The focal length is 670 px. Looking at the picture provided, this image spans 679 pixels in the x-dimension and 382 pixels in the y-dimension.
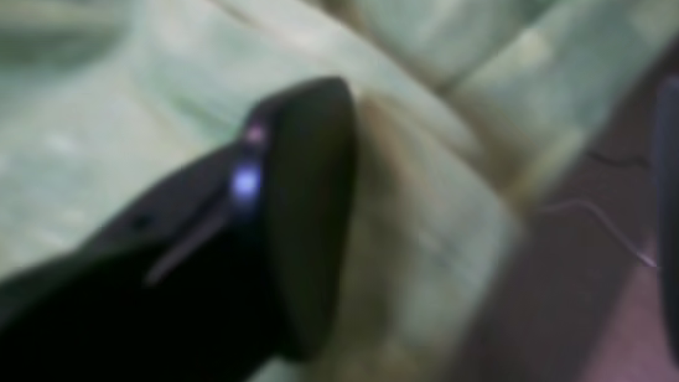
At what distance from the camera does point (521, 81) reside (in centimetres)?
16.0

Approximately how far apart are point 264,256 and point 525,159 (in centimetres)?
8.8

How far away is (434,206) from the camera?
0.419 feet

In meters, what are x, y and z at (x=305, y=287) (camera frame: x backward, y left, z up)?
(-0.098, 0.004, -0.013)

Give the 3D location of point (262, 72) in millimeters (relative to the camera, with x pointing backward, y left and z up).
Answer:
(-130, 13, 22)

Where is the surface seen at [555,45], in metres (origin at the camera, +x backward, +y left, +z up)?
(-0.163, -0.055, 0.037)

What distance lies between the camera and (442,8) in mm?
159

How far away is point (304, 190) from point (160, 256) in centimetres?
2.3

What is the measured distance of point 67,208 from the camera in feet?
0.446

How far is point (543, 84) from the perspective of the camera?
161 mm

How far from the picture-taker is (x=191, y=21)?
0.444 feet

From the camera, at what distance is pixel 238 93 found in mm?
131

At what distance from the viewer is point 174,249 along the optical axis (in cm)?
8.0

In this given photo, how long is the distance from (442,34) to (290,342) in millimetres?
89

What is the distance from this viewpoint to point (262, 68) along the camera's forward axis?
13.0 centimetres
